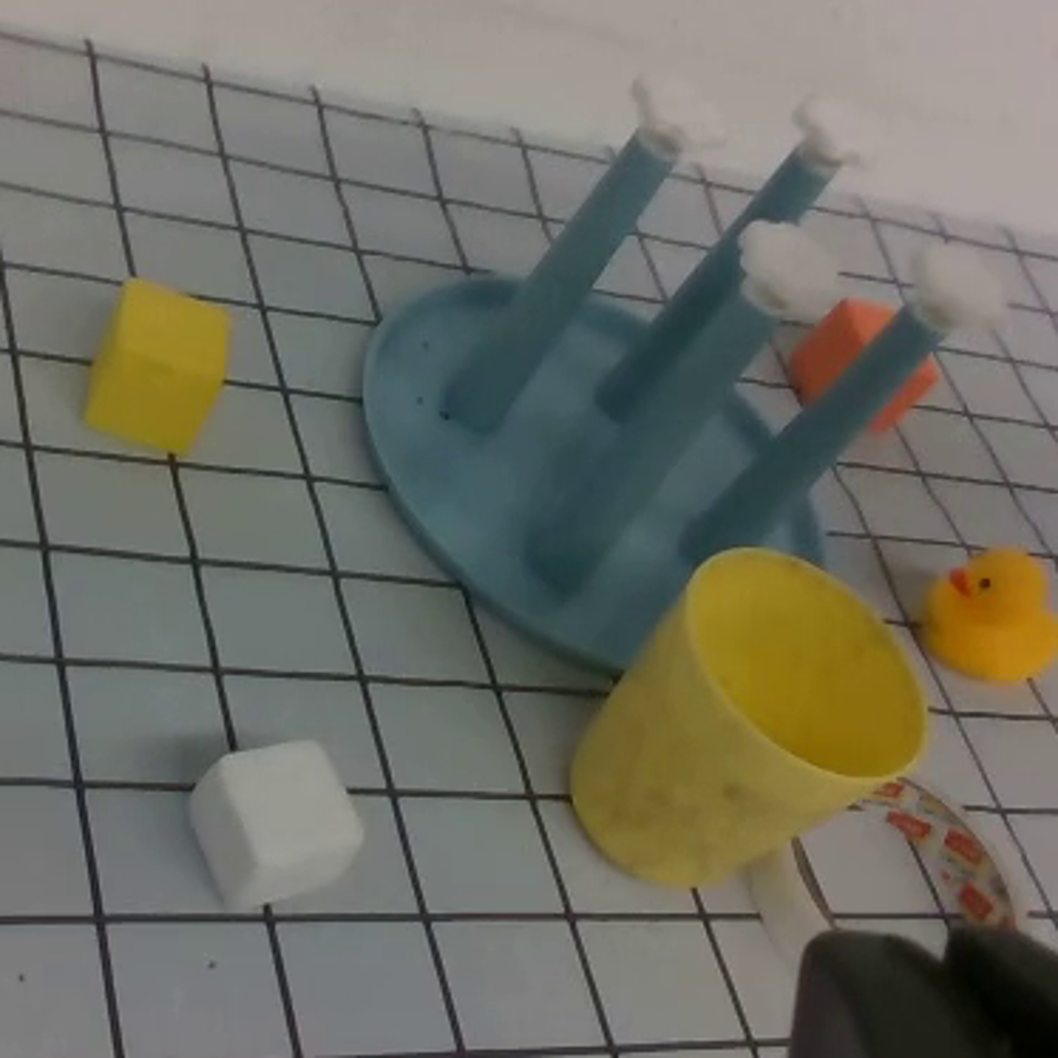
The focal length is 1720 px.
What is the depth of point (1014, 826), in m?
0.66
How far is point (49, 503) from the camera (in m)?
0.57
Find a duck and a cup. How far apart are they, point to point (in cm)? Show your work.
Duck: pixel (991, 622), depth: about 67.9 cm
Cup: pixel (801, 673), depth: about 55.9 cm
Difference across the image: about 11.1 cm
Depth difference = 67.9 - 55.9 = 12.0 cm
Total distance = sqrt(difference across the image^2 + depth difference^2) = sqrt(11.1^2 + 12.0^2) = 16.3 cm
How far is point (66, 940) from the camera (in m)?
0.47
